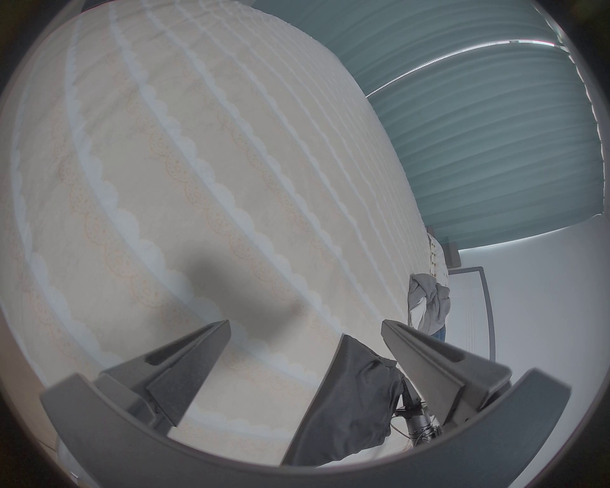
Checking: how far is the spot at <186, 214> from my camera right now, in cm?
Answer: 10.9 centimeters
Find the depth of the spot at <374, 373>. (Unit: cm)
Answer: 22.5 centimeters
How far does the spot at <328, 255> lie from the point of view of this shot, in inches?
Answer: 8.5 inches
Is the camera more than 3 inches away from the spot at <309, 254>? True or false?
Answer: True
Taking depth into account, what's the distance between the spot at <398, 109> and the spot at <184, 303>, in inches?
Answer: 62.6 inches
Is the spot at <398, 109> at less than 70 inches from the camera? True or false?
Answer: True
